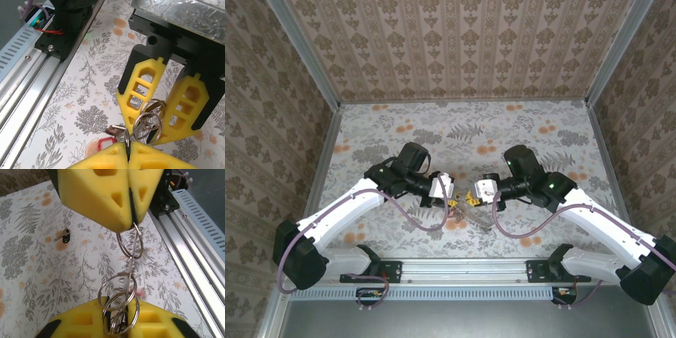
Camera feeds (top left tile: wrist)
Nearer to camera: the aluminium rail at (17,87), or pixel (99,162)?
Pixel (99,162).
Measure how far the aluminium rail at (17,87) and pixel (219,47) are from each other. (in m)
Approximately 0.338 m.
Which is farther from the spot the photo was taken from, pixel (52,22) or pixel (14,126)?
Pixel (52,22).
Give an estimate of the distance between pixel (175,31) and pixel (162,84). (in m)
Approximately 0.335 m.
